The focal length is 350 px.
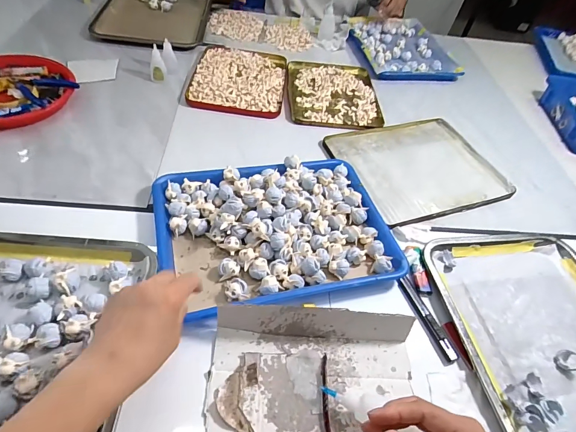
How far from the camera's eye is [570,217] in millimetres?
571

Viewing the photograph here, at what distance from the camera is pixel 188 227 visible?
488mm

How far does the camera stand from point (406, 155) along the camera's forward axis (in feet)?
2.166

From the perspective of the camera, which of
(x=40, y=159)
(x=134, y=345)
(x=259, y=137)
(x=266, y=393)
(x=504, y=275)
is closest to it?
(x=134, y=345)

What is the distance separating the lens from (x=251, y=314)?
401 millimetres

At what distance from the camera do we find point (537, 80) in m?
0.822

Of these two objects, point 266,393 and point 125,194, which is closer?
point 266,393

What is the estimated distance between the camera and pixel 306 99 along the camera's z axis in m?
0.746

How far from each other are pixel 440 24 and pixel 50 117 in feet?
5.735

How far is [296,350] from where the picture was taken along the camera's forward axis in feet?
1.346

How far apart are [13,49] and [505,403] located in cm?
104.8

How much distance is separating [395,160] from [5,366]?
620mm

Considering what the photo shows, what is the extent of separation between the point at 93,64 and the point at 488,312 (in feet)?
2.748

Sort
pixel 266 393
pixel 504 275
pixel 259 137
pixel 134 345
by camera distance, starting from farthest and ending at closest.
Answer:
1. pixel 259 137
2. pixel 504 275
3. pixel 266 393
4. pixel 134 345

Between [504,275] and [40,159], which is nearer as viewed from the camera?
[504,275]

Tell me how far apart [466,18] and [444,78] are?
4.493 ft

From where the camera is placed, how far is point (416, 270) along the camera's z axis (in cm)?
49.5

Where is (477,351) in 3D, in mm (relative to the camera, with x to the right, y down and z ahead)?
(224, 161, 414)

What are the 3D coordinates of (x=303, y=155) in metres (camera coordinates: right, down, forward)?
(0.028, -0.109, 0.643)

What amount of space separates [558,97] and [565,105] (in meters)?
0.030

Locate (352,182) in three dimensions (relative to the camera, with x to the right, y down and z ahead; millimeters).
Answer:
(106, -55, 586)

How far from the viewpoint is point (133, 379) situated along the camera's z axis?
0.268m

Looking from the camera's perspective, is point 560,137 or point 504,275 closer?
point 504,275
